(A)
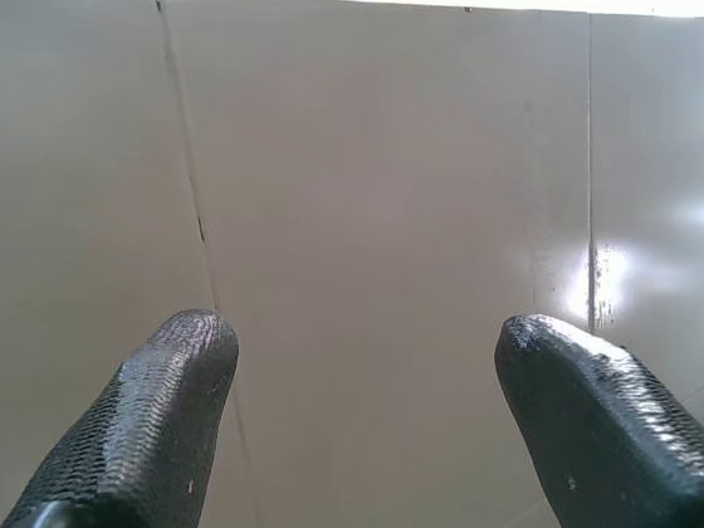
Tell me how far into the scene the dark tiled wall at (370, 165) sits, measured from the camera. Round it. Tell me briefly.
Looks like 8 inches.
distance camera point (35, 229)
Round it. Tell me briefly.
Maybe 5 inches.
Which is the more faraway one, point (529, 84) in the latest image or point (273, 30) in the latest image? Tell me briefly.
My answer is point (529, 84) in the latest image.
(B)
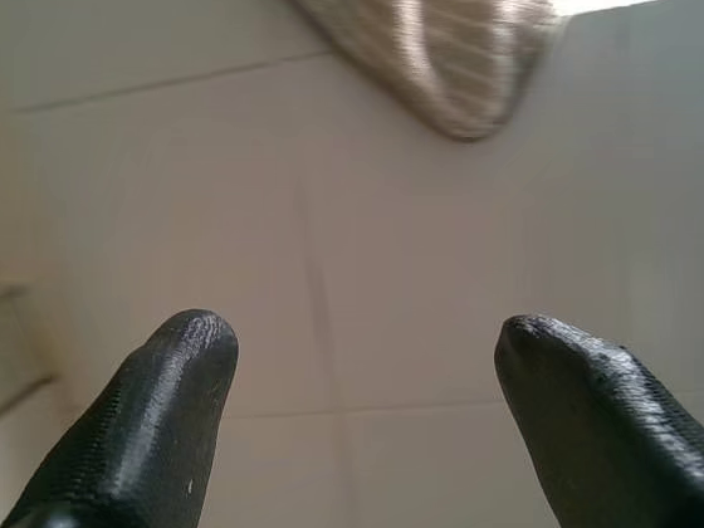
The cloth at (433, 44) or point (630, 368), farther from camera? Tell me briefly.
Looks like the cloth at (433, 44).
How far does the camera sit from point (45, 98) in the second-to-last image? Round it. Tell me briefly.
Close to 5 inches.
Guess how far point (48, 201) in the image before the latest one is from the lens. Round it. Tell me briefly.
It's 5 inches away.
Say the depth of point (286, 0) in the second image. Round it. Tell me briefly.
The camera is 12 inches from point (286, 0) in the second image.
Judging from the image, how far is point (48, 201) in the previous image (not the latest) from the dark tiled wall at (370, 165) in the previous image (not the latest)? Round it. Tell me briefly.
Close to 4 inches.
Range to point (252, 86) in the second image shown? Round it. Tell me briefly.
Point (252, 86) in the second image shown sits about 13 inches away.
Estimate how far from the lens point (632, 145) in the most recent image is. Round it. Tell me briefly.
Estimated at 12 inches.
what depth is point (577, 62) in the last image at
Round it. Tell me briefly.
Depth: 12 inches.
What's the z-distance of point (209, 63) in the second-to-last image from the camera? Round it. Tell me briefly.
About 6 inches from the camera.
